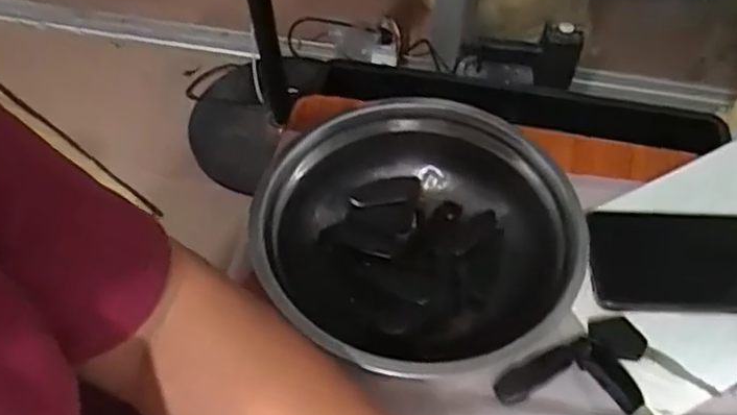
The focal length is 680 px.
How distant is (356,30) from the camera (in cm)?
136.8

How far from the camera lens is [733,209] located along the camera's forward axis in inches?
18.84

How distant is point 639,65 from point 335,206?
1302 mm

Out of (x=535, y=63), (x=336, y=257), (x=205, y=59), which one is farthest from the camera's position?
(x=205, y=59)

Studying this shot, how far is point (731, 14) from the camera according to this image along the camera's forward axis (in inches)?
48.02

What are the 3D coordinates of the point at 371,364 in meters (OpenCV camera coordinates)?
(0.002, 0.085, 0.366)

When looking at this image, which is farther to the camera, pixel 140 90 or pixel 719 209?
pixel 140 90

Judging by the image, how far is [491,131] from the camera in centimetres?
46.5

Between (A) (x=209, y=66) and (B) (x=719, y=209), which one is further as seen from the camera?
(A) (x=209, y=66)

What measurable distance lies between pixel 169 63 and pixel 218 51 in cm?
10.9

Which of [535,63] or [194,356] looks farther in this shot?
[535,63]

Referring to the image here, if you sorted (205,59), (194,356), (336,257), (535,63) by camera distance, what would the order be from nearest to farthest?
(194,356), (336,257), (535,63), (205,59)

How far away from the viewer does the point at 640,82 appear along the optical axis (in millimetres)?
1267

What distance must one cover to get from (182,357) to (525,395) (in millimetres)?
204

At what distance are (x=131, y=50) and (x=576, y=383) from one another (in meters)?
1.26

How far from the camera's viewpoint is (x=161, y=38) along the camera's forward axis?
4.697 feet

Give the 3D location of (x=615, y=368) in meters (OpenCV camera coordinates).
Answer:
(0.154, 0.101, 0.418)

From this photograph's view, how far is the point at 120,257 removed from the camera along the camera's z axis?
0.30 m

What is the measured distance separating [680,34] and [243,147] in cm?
93.7

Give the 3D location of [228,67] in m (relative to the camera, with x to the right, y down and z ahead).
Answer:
(-0.279, -0.280, 1.362)

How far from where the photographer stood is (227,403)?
1.068ft

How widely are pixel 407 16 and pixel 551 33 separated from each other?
1.896 feet

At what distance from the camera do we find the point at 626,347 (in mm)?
425
